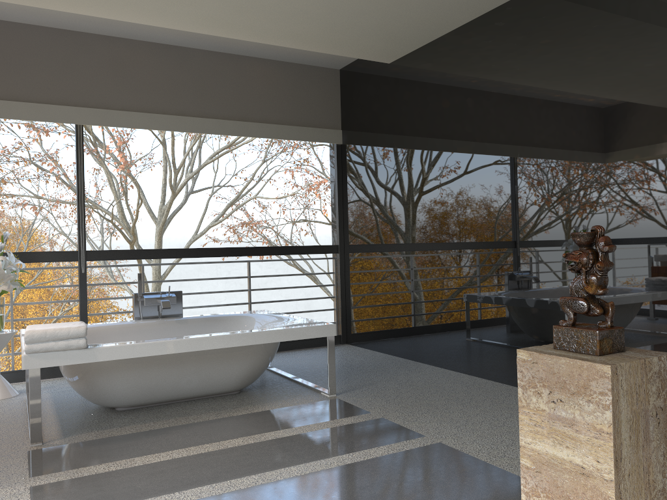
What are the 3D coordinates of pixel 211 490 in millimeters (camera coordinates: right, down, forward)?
(-527, 1063, 2492)

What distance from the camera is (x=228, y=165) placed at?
7.60 metres

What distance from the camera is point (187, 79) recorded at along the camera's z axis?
5501mm

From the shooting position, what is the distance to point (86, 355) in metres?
3.28

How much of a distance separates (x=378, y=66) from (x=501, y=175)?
6.65 feet

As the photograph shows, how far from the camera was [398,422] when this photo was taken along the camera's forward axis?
11.1 ft

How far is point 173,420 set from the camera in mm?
3570

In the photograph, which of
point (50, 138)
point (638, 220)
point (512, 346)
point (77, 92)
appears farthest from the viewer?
point (50, 138)

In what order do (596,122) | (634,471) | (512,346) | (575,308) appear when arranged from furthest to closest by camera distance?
(512,346)
(596,122)
(575,308)
(634,471)

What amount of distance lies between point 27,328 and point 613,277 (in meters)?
3.44

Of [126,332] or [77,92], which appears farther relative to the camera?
[77,92]

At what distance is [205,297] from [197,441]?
4090 mm

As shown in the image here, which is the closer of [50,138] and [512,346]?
[512,346]

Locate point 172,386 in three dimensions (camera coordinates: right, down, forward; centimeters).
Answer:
(-107, 94, 383)

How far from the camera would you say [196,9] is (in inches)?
164

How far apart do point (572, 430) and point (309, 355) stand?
416 centimetres

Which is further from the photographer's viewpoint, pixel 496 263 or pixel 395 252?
pixel 395 252

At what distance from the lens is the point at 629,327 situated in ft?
11.1

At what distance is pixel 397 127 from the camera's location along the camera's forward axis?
5.39m

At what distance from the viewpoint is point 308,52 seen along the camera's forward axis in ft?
18.8

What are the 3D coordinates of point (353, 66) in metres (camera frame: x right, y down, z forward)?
(0.21, -1.86, 6.06)

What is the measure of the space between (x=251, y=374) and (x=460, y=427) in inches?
61.3

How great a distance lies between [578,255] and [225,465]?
193cm
